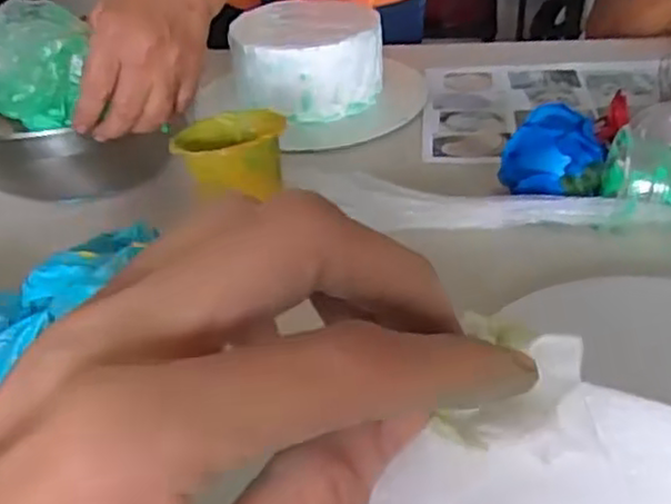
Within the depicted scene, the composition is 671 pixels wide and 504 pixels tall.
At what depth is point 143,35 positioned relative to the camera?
0.486m

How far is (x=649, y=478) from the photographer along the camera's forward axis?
14.7 cm

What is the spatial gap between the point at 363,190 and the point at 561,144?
0.152 m

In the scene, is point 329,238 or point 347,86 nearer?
point 329,238

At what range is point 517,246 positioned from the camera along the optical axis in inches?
22.90

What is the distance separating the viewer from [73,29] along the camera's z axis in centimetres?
50.6

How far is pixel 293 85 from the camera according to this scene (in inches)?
27.81

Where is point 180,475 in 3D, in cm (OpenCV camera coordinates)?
(-2.3, 3.2, 10.9)

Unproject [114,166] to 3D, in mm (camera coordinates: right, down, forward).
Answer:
(-187, -72, 632)

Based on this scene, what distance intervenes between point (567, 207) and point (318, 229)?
446 millimetres

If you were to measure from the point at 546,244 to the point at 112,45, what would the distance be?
1.121ft

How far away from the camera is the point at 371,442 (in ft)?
0.467

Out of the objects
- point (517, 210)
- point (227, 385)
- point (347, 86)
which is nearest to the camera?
point (227, 385)

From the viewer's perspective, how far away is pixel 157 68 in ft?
1.641

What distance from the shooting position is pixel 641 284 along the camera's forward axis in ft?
1.621

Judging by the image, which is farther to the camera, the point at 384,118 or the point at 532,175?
the point at 384,118

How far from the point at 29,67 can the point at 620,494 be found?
0.454 meters

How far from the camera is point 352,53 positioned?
0.706m

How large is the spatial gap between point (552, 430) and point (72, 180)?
538 mm

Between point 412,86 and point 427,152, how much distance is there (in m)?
0.137

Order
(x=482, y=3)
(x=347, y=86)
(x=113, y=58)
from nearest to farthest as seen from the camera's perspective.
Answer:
(x=113, y=58), (x=347, y=86), (x=482, y=3)

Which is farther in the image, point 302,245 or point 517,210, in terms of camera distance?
point 517,210

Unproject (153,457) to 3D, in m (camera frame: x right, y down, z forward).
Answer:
(-0.026, 0.029, 0.106)
